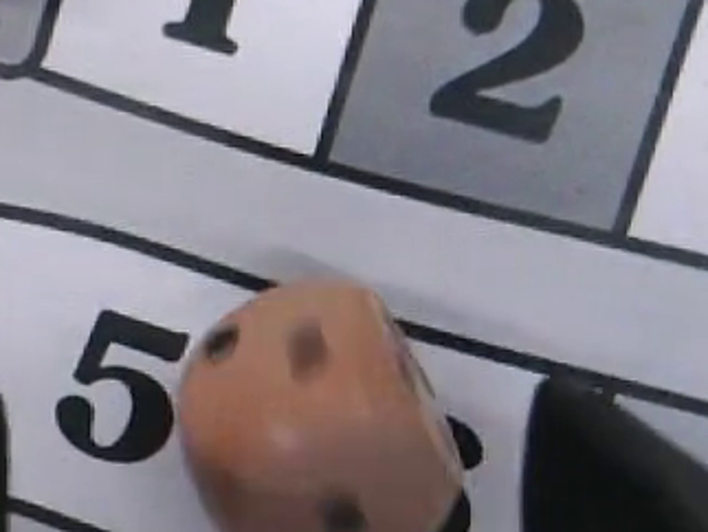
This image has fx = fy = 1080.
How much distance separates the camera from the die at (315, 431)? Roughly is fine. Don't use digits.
Fourteen centimetres
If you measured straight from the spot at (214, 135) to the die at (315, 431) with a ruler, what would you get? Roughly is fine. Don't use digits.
Five centimetres
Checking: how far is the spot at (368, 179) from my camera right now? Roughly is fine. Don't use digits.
Seventeen centimetres
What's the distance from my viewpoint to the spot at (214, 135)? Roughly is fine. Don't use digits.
Seventeen centimetres
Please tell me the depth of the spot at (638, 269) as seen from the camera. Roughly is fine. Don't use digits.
Seventeen centimetres
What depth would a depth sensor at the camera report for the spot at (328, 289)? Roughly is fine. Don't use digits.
Fifteen centimetres
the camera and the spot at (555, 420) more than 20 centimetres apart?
No
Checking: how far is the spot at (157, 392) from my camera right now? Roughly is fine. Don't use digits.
Seventeen centimetres
